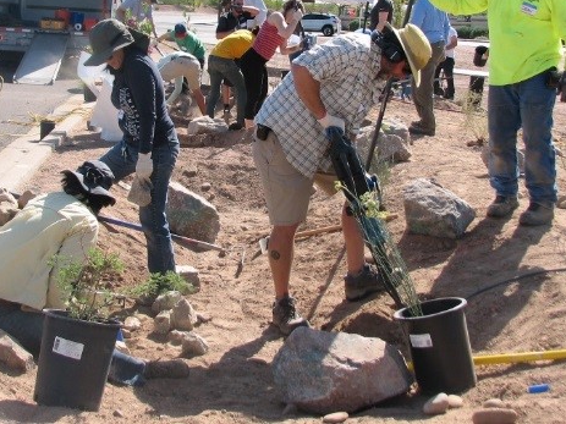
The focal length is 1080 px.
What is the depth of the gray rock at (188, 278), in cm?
727.7
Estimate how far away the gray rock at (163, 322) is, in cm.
630.9
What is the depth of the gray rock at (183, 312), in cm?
639.1
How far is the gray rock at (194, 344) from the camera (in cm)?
598.4
